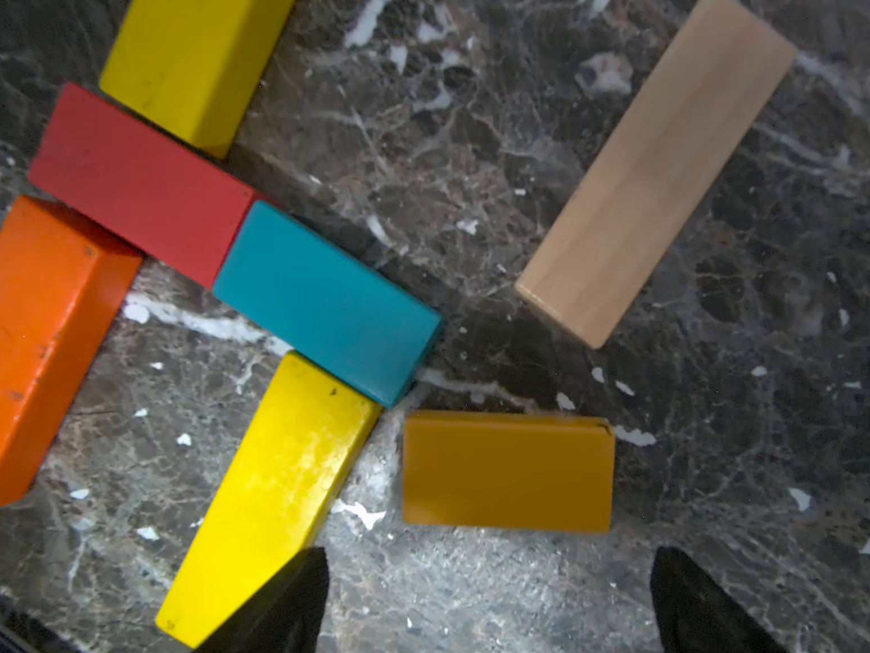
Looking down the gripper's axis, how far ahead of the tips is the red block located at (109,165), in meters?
0.053 m

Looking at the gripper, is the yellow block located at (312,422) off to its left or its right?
Left

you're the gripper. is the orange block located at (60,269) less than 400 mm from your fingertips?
Yes

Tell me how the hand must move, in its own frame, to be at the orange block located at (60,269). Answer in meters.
0.123 m to the left, 0.058 m up and 0.043 m forward

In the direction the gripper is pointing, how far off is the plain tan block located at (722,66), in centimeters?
5.8 cm

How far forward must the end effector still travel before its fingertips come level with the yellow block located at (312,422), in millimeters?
27 mm

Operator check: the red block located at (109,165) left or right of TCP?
Left

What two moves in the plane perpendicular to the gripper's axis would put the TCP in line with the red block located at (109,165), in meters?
0.106 m to the left and 0.083 m up

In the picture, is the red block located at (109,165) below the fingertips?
No

